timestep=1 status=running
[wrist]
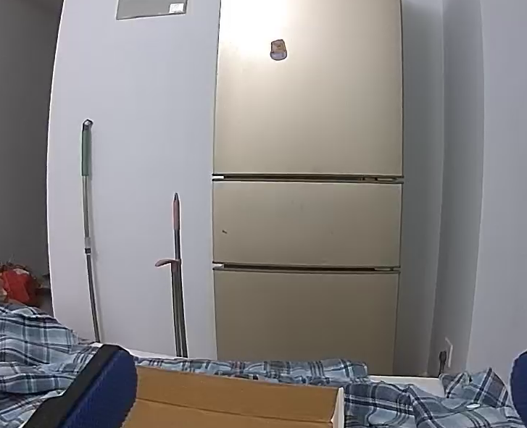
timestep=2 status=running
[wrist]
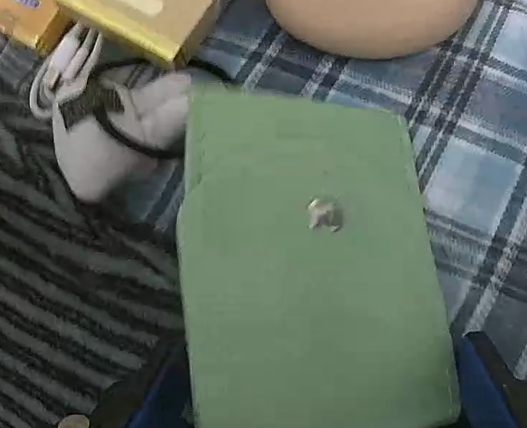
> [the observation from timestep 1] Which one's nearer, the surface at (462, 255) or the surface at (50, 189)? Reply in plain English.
When the surface at (462, 255) and the surface at (50, 189) are compared by distance to the camera, the closer is the surface at (462, 255).
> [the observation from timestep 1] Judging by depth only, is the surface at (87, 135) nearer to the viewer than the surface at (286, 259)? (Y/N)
N
